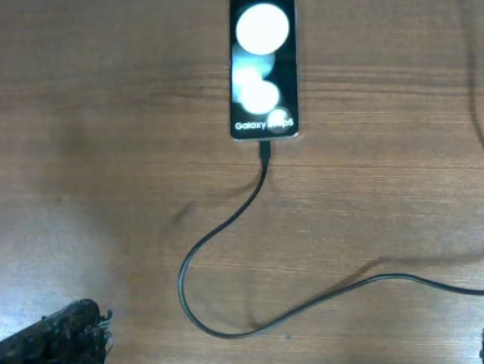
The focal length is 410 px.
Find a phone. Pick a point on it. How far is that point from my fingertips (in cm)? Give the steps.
Where the fingertips would meet: at (298, 325), depth: about 9.5 cm
Phone: at (266, 113), depth: about 41.5 cm
Ahead = object depth - fingertip depth = 41.5 - 9.5 = 32.0 cm
Right of the fingertips: about -3.4 cm
Down from the fingertips: about -9.8 cm
Total distance = sqrt(ahead^2 + right^2 + down^2) = sqrt(32.0^2 + (-3.4)^2 + (-9.8)^2) = 33.6 cm
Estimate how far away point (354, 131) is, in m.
0.404
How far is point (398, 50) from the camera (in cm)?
41.1
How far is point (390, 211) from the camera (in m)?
0.387
